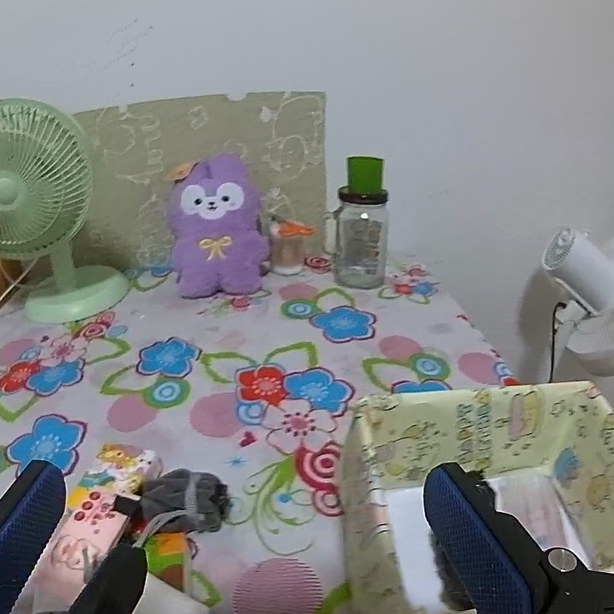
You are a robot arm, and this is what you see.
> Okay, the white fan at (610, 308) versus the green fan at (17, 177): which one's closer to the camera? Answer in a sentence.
Looking at the white fan at (610, 308) and the green fan at (17, 177), the camera sits closer to the green fan.
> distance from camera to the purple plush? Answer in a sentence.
The distance from the camera to the purple plush is 23.8 inches.
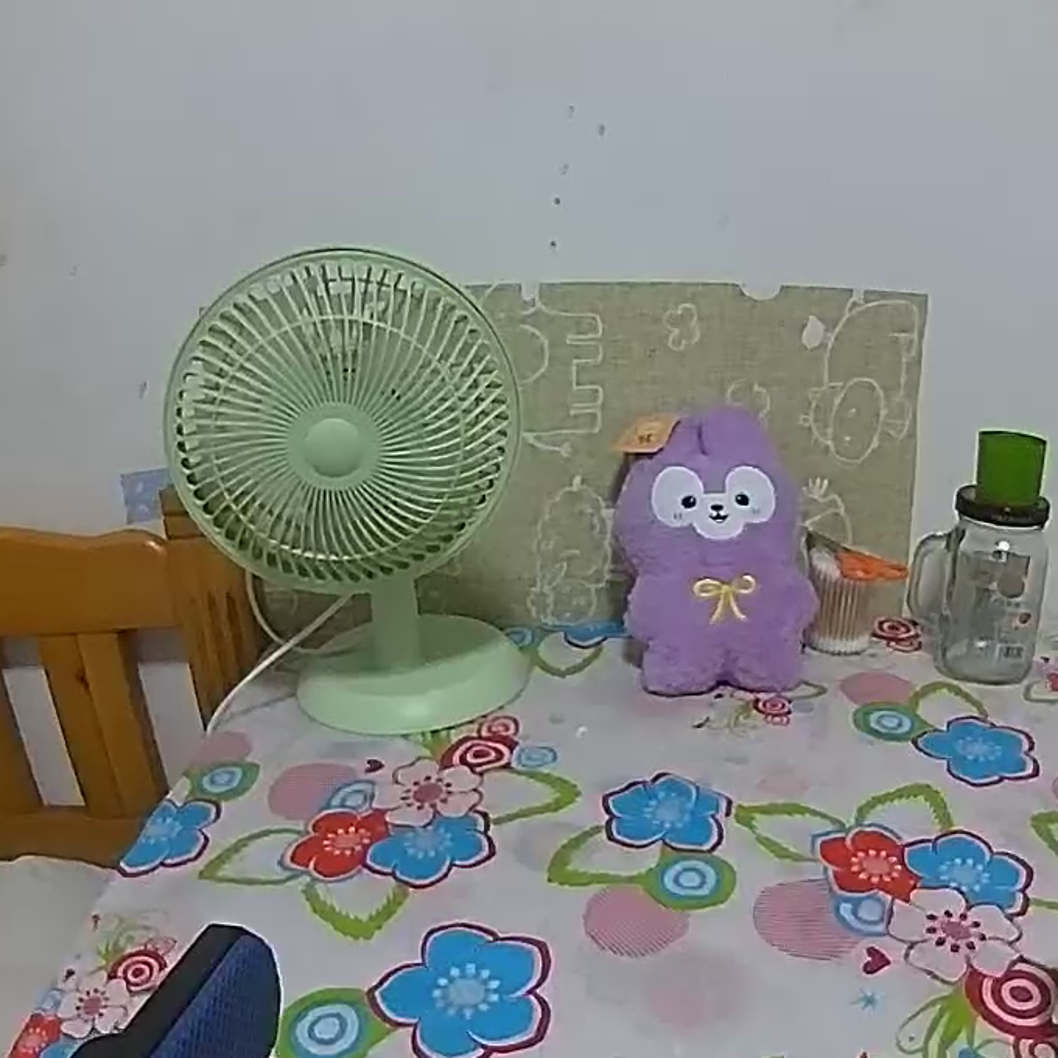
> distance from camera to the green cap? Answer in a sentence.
The distance from the camera to the green cap is 25.9 inches.
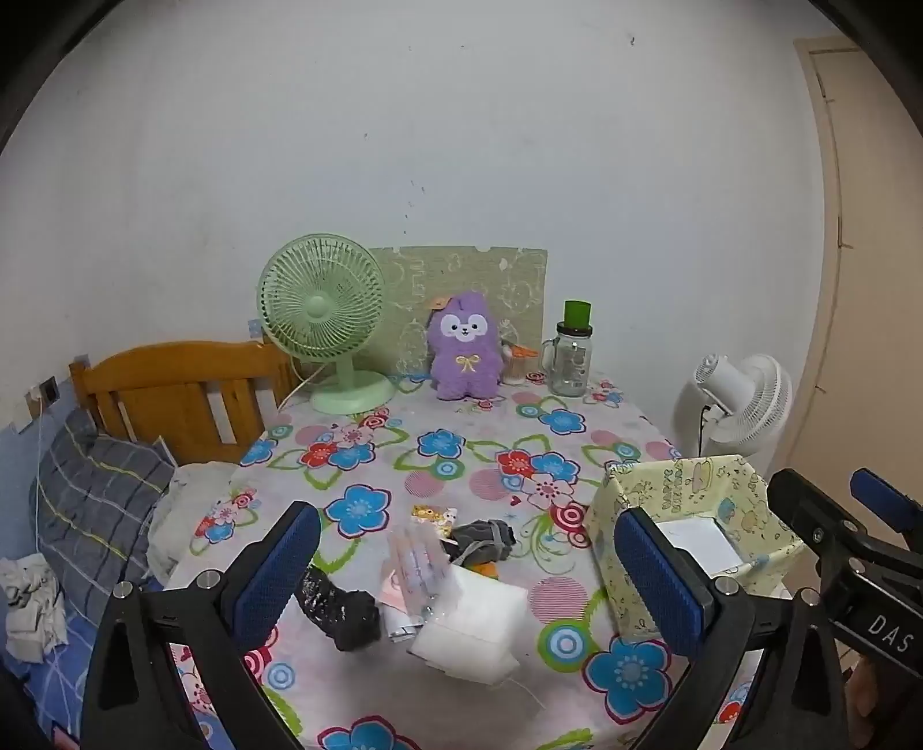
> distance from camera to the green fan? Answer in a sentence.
The distance from the camera to the green fan is 19.5 inches.
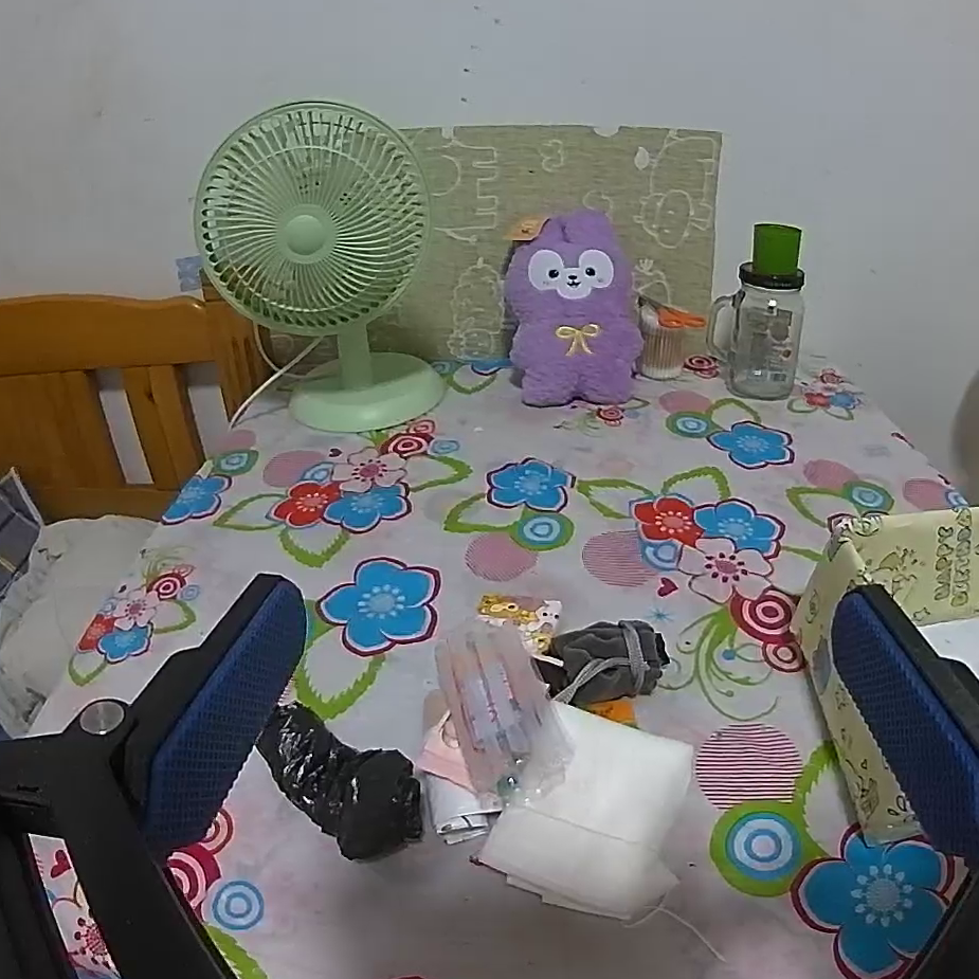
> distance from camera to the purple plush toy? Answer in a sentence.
The distance from the camera to the purple plush toy is 27.2 inches.
